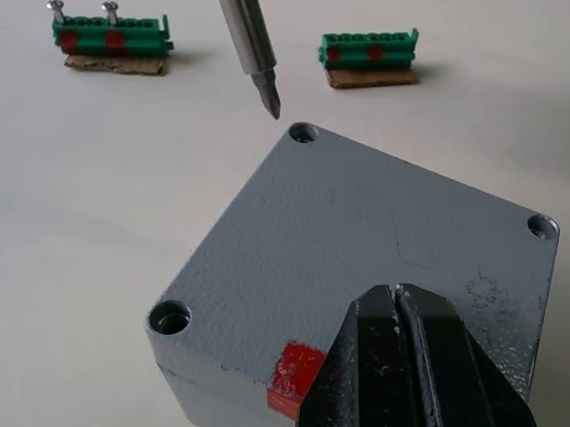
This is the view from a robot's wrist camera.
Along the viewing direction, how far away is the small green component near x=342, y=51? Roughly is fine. approximately 9 inches
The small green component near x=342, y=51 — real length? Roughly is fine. approximately 2 inches
